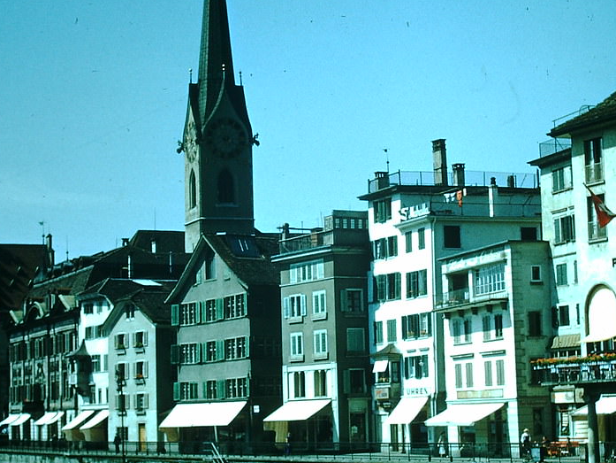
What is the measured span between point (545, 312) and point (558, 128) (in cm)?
1074

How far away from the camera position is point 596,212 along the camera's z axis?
225 feet

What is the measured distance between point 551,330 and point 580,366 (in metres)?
13.1

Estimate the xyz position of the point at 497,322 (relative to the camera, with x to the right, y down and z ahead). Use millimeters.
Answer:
(10268, 4942, 78905)

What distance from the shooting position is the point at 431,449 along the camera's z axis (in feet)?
257

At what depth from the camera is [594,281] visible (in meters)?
69.6

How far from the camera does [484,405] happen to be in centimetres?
7954

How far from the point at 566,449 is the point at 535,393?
6.86 m

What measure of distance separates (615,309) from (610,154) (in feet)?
23.8

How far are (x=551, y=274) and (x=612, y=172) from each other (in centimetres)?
984

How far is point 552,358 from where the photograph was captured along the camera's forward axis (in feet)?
218

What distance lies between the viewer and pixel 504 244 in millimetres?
77078

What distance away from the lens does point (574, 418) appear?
240 ft

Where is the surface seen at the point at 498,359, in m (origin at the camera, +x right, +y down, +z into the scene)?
(10.33, 6.94, 78.66)

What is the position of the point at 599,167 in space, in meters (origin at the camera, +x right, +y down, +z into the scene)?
(13.90, -3.03, 69.28)

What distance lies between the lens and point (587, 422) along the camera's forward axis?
70.9 metres

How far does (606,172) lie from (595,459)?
1397cm

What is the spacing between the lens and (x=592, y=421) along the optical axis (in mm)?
63807
